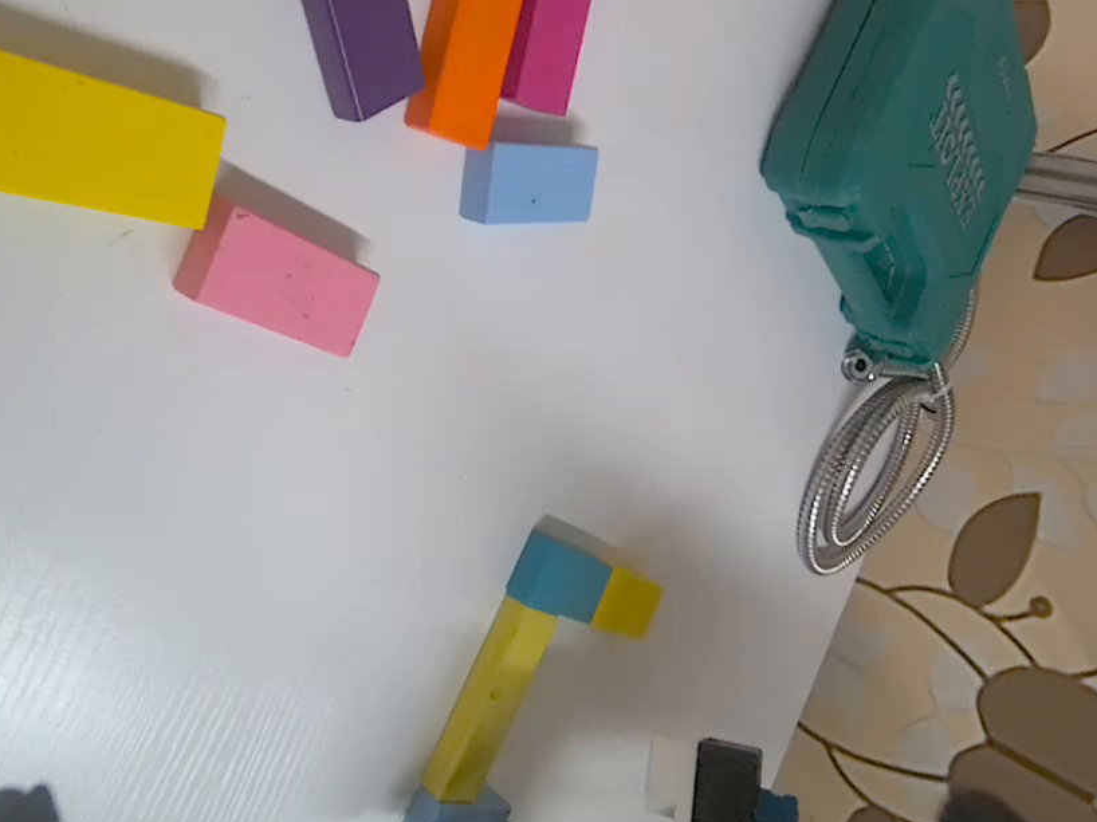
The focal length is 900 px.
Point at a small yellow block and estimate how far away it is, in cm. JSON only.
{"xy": [56, 134], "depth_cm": 21.2}
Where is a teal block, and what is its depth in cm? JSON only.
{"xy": [557, 581], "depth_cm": 41.5}
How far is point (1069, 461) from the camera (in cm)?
77.4
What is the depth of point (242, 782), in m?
0.33
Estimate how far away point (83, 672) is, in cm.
27.1
